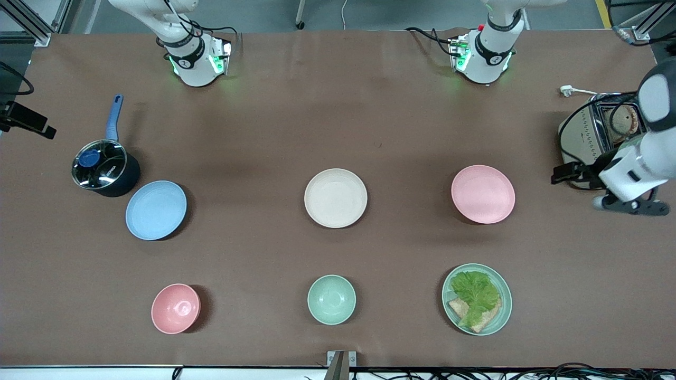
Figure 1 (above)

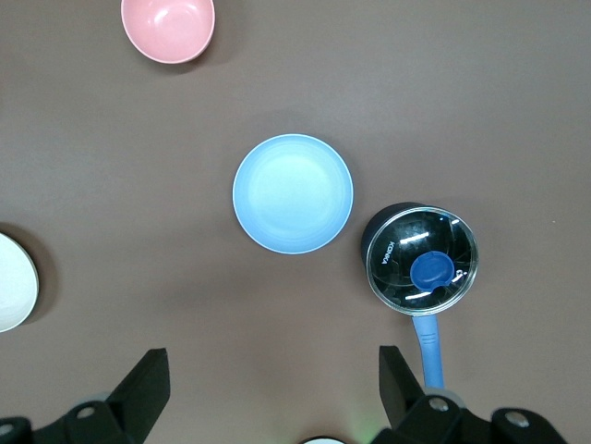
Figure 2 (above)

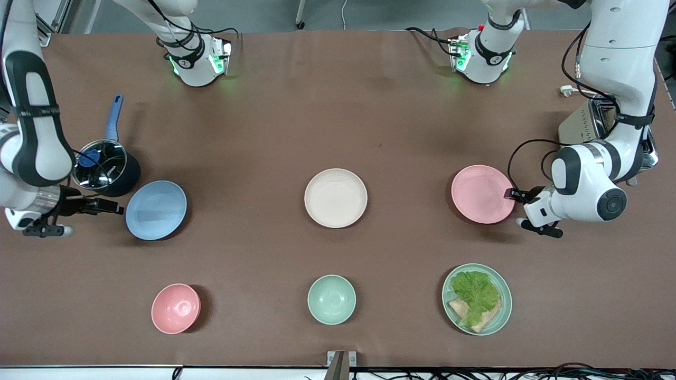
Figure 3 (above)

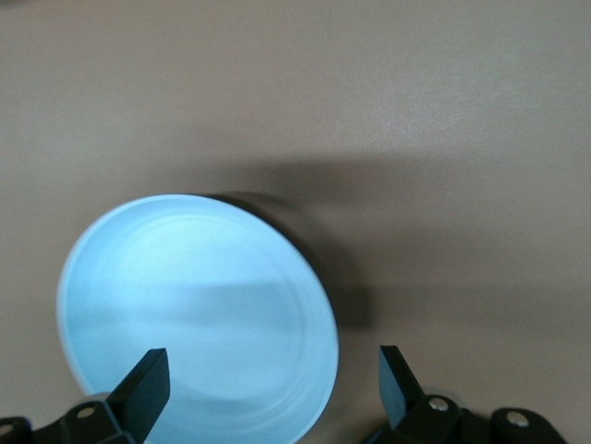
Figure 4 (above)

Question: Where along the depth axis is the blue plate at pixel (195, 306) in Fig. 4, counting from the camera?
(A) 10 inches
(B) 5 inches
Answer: (A) 10 inches

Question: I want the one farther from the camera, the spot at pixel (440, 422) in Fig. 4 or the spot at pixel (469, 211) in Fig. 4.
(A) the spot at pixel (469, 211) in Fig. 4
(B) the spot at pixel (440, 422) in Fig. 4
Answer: (A) the spot at pixel (469, 211) in Fig. 4

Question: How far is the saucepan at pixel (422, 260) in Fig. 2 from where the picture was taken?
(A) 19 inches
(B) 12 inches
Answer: (A) 19 inches

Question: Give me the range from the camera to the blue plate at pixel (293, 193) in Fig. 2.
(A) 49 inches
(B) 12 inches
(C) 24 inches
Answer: (C) 24 inches

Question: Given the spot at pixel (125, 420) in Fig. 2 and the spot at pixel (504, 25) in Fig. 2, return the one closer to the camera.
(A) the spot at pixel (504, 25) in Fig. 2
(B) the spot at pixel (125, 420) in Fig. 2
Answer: (B) the spot at pixel (125, 420) in Fig. 2

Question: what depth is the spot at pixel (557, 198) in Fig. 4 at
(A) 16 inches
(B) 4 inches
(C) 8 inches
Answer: (C) 8 inches

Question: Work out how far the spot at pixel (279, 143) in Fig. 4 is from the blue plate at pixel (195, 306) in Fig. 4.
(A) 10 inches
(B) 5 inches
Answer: (B) 5 inches

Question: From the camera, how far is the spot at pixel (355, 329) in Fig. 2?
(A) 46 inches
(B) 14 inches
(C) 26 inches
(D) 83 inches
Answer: (C) 26 inches

